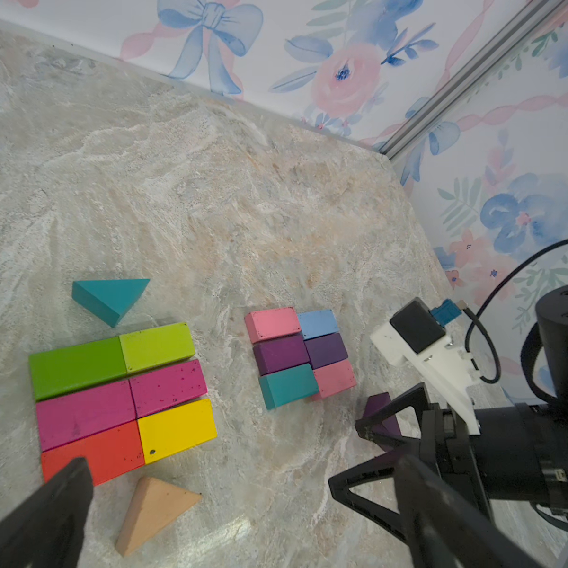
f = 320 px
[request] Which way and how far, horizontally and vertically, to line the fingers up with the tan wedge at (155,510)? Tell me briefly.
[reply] The move is 0.059 meters left and 0.125 meters down.
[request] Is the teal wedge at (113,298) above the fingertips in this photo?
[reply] Yes.
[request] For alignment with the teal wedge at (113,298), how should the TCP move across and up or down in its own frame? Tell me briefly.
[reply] Move 0.103 meters left and 0.030 meters down.
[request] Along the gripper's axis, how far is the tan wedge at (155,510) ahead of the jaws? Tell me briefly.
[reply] 0.061 meters along the approach axis.
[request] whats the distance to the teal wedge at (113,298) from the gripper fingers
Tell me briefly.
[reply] approx 0.189 meters
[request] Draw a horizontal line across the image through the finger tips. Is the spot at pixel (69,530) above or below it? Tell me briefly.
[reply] The spot at pixel (69,530) appears below the finger tips in the image.
